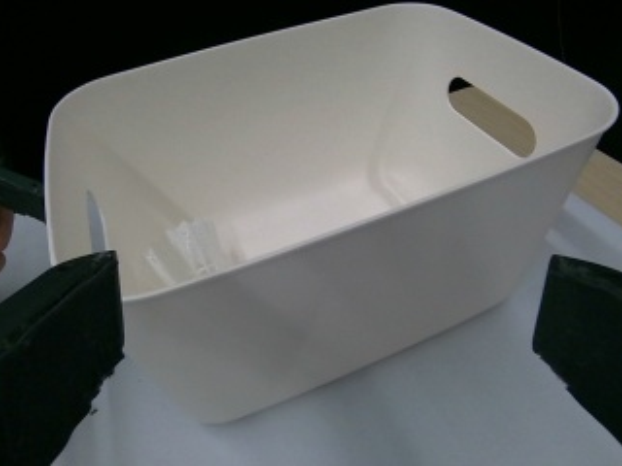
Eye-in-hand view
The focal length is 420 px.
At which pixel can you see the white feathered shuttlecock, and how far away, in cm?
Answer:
I can't answer that: there isn't a white feathered shuttlecock in the photo.
